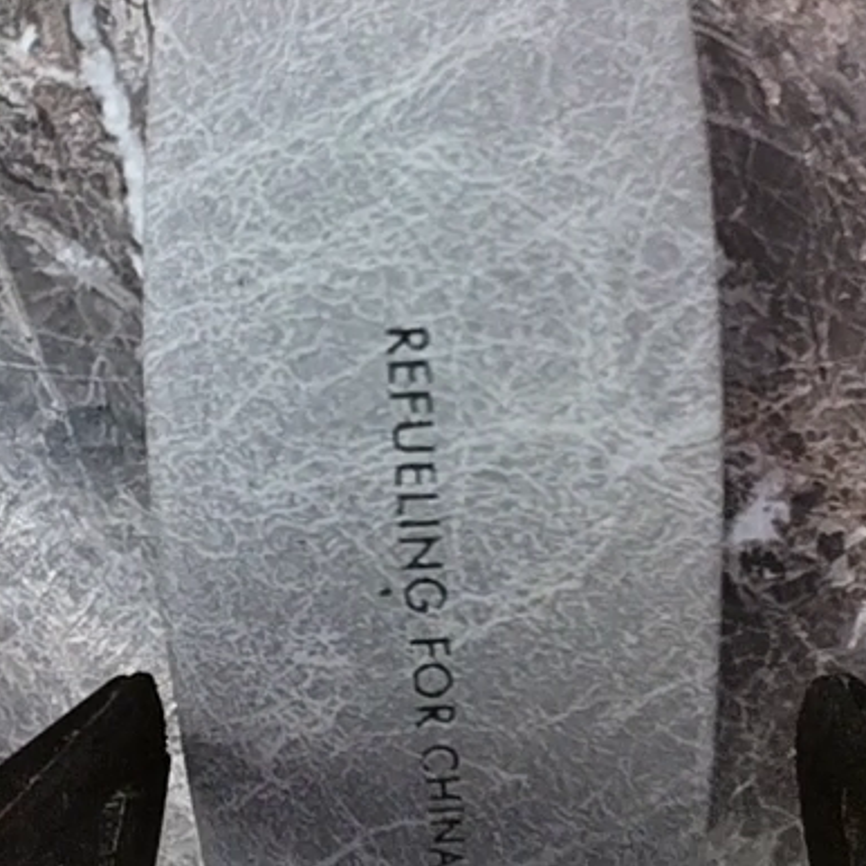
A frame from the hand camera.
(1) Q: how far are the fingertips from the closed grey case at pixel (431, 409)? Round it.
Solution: Approximately 0.05 meters
